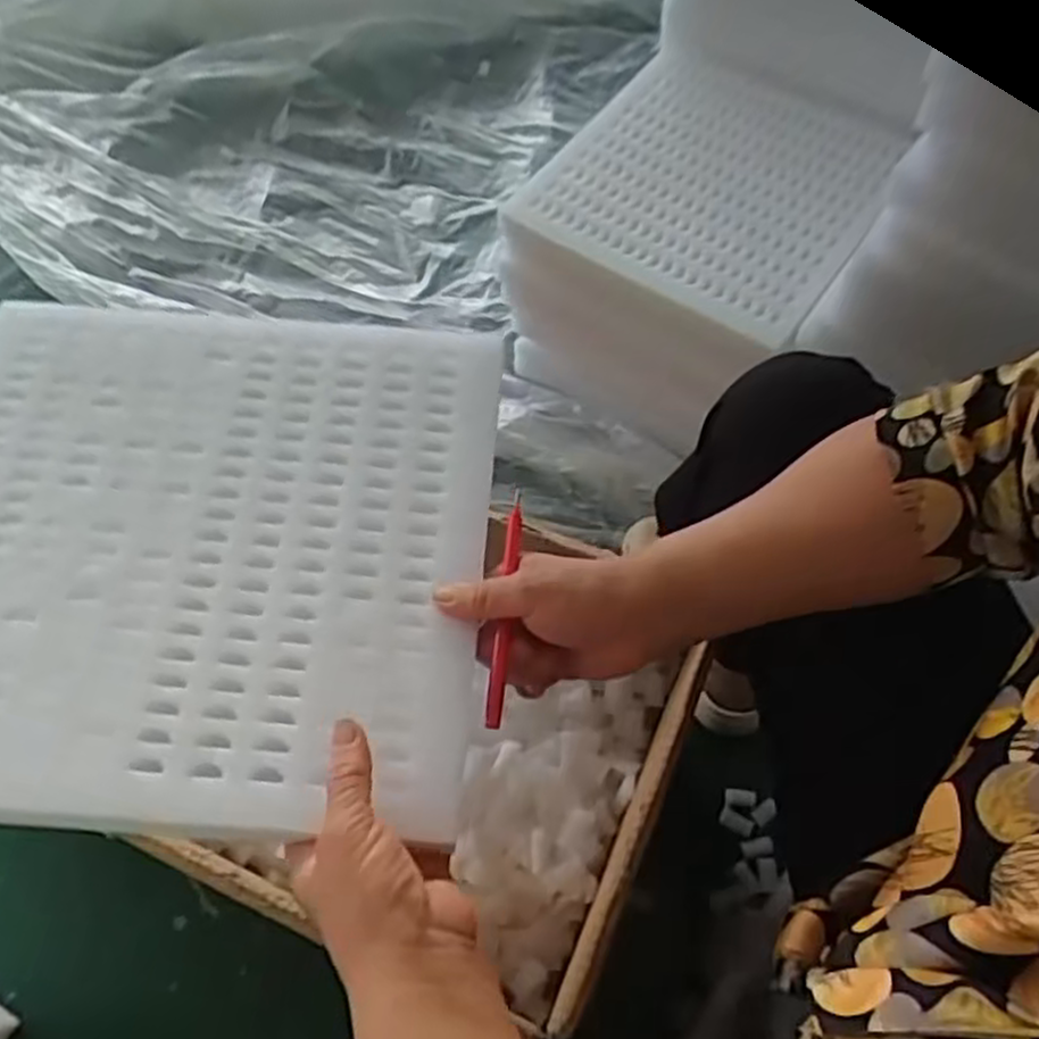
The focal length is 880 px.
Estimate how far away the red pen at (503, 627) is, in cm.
49.6
